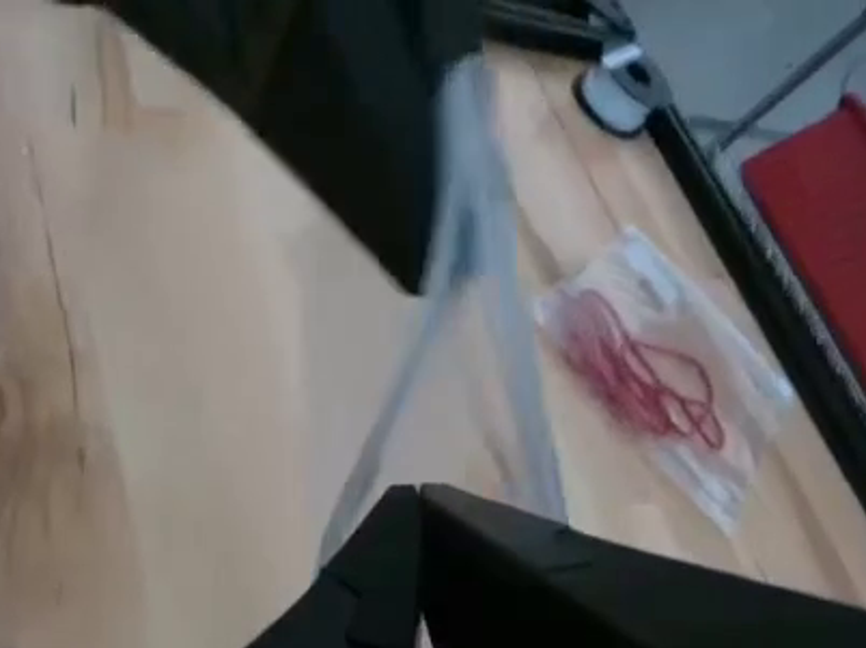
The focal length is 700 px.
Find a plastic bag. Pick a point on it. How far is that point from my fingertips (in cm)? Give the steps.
Where the fingertips would meet: at (416, 511), depth ≈ 10.9 cm
Plastic bag: at (668, 364), depth ≈ 42.5 cm
Ahead = object depth - fingertip depth = 42.5 - 10.9 = 31.6 cm
Right of the fingertips ≈ 18.5 cm
Down from the fingertips ≈ -3.5 cm
Distance = √(ahead² + right² + down²) = √(31.6² + 18.5² + (-3.5)²) = 36.8 cm
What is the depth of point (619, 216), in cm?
48.1
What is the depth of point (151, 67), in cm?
35.7
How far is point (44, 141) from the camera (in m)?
0.31
